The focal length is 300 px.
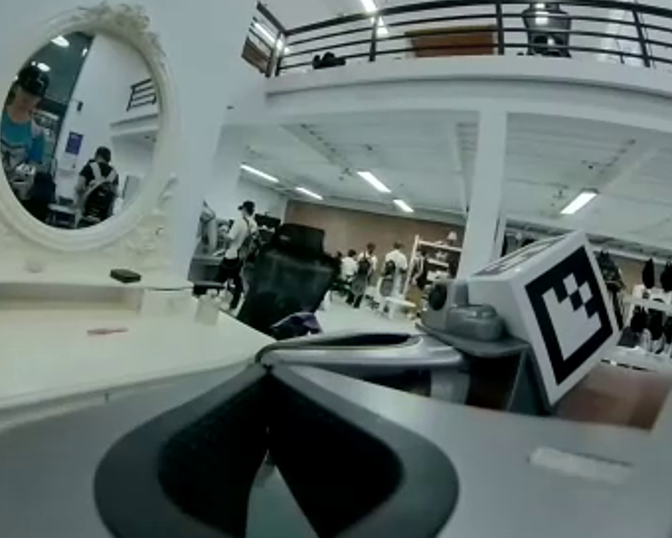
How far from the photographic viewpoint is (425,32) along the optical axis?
252.7 centimetres

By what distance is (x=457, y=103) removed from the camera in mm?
2263

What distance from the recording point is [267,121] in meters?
3.19

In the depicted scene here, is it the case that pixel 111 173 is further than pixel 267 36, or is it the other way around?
pixel 267 36

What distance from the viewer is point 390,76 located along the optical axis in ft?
8.02

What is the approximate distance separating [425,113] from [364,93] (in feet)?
2.02

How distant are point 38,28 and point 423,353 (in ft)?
3.05

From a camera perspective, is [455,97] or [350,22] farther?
[350,22]

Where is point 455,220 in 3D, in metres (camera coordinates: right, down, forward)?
(2.099, -0.799, 5.194)

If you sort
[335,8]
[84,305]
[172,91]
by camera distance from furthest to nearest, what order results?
[335,8], [172,91], [84,305]

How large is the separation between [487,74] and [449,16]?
1.01 meters

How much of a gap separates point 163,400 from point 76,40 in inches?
36.61

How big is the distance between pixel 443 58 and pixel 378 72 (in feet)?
2.00

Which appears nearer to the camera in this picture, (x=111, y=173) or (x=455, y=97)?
(x=111, y=173)

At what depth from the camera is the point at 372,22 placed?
273.1cm

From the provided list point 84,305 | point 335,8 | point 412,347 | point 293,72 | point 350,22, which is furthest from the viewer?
point 335,8

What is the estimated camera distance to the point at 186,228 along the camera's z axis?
0.94m

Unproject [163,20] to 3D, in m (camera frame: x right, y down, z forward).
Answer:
(-0.482, -0.741, 0.603)

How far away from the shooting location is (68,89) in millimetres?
480

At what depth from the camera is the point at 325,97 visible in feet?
9.29

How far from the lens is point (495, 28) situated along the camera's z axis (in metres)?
2.21

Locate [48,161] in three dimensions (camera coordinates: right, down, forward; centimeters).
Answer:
(-71.4, -25.8, 49.9)

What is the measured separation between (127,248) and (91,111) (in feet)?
1.36
